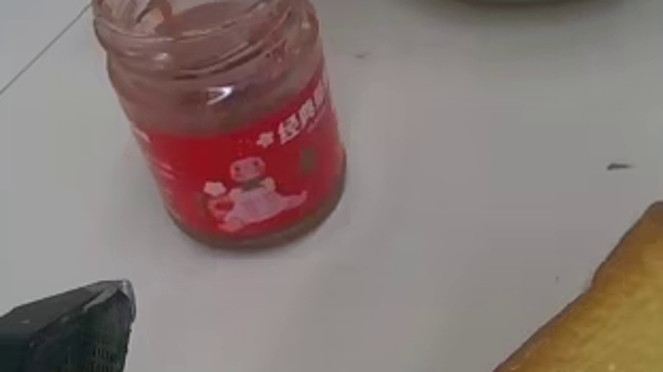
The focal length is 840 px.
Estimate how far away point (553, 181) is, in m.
0.253
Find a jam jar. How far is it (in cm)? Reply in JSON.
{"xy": [236, 69], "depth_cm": 20.3}
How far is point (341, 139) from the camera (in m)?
0.254
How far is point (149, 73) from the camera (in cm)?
20.3
